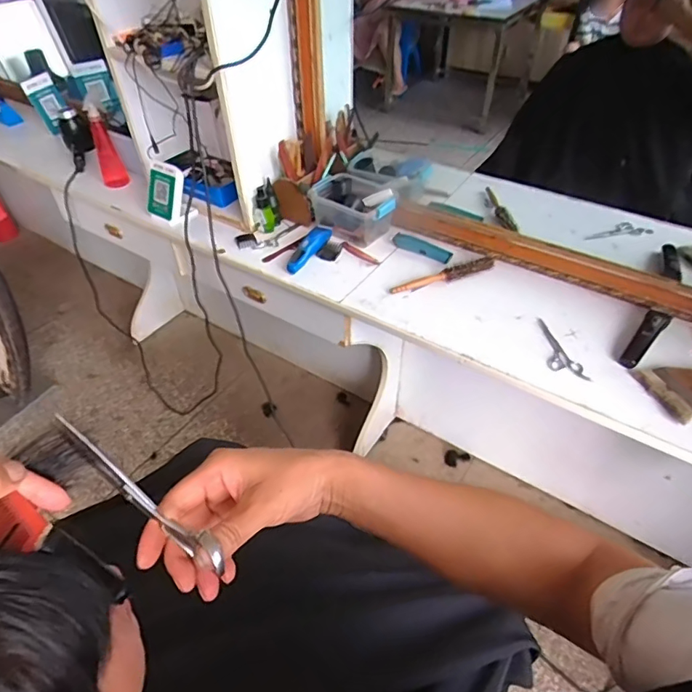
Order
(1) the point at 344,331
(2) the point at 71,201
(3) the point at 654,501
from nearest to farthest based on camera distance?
(1) the point at 344,331, (3) the point at 654,501, (2) the point at 71,201

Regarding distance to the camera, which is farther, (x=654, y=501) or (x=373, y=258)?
(x=654, y=501)

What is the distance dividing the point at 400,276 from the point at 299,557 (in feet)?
2.203

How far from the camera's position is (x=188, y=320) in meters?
2.114

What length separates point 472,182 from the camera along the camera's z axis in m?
1.375

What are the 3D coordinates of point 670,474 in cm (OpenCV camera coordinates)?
(77.9, 30.8, 118.2)

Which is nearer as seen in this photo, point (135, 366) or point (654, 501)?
point (654, 501)

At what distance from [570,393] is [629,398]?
10.5 cm

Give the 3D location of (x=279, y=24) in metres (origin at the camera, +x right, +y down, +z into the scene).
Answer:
(-0.144, -0.695, 1.064)

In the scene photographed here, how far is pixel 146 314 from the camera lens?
2.140m

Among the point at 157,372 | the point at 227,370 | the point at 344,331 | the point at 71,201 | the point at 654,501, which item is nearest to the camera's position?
the point at 344,331

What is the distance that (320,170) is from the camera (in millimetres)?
1228

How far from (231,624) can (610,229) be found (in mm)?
1204

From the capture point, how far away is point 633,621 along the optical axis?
0.932 feet

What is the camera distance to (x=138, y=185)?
4.818ft

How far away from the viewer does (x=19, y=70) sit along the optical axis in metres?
2.021

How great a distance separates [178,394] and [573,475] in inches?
52.77

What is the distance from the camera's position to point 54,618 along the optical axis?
25.0 cm

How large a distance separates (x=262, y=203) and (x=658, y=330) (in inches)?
35.79

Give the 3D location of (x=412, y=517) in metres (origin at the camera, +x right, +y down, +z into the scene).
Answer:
(0.048, 0.124, 0.357)

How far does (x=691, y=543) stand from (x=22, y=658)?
154.3 centimetres

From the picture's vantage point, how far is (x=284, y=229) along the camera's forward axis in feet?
4.096
